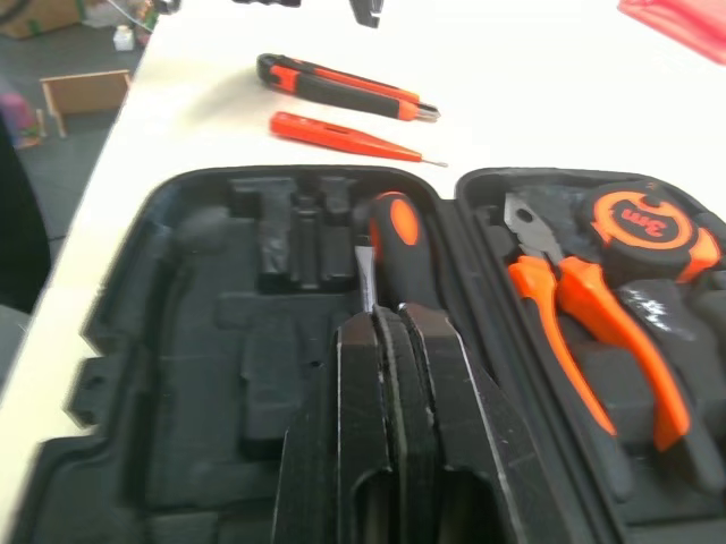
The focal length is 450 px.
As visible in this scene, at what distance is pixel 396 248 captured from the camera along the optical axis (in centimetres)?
19.9

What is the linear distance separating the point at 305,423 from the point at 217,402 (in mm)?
109

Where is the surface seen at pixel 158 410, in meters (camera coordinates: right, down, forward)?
(-0.072, 0.049, 0.157)

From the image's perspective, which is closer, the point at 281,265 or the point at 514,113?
the point at 281,265

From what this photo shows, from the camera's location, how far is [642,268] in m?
0.211

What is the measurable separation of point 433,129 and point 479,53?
18.4 centimetres

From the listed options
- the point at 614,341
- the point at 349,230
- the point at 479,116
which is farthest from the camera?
the point at 479,116

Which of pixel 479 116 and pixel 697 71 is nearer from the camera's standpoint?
pixel 479 116

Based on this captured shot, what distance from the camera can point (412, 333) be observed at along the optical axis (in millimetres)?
75

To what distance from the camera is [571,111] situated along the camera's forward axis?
38.3cm

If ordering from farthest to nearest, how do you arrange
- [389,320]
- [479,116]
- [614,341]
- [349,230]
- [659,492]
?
[479,116] > [349,230] > [614,341] > [659,492] > [389,320]

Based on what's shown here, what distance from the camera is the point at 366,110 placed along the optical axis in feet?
1.146

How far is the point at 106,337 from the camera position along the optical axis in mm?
154

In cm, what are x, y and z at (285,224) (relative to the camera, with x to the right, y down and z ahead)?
(-3.7, -2.3, 21.6)

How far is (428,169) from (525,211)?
0.275ft

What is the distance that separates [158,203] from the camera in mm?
208

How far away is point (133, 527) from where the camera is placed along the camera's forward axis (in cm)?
12.4

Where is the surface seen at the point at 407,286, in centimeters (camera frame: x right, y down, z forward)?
(1.9, 0.6, 18.5)

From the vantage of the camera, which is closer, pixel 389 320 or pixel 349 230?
pixel 389 320

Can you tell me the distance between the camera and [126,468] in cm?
13.3

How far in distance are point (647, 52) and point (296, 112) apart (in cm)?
44.9

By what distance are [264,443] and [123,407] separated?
0.046m
